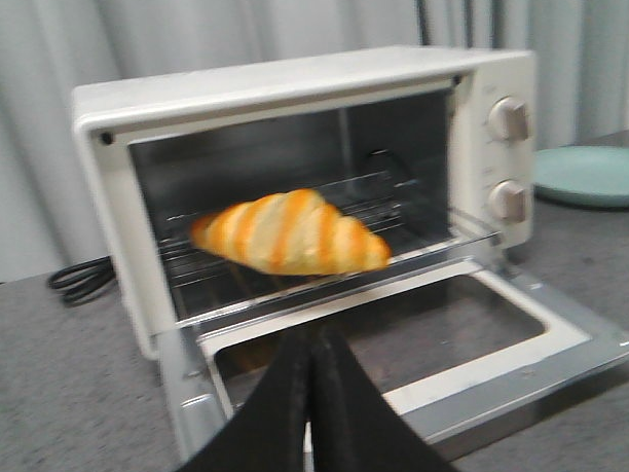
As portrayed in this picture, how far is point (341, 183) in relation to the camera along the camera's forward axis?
0.584m

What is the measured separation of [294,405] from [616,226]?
0.555 meters

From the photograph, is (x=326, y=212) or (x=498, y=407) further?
(x=326, y=212)

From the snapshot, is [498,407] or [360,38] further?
[360,38]

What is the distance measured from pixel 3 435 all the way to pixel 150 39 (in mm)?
419

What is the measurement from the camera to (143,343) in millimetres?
354

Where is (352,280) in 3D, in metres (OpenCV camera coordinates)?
(0.030, 0.035, 0.404)

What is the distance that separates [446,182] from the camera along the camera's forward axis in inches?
17.65

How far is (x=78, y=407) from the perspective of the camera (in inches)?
15.01

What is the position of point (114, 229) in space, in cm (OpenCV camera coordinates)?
(-12.2, -0.4, 31.0)

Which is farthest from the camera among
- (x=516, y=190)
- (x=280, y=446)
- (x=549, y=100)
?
(x=549, y=100)

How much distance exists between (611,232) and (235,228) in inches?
15.53

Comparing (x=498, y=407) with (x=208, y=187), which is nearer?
(x=498, y=407)

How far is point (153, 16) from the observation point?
1.839 ft

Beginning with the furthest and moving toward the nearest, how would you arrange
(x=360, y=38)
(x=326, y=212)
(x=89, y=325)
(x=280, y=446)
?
(x=360, y=38) > (x=89, y=325) > (x=326, y=212) > (x=280, y=446)

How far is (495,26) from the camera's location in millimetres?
790

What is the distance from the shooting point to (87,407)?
38.0cm

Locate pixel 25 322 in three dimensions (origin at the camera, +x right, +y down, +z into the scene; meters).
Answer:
(-0.286, 0.085, 0.508)

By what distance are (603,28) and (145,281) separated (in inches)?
35.12

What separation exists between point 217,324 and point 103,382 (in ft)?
0.378

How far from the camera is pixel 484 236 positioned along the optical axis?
1.405 ft

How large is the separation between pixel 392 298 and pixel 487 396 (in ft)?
0.424

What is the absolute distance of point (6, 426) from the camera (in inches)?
14.68
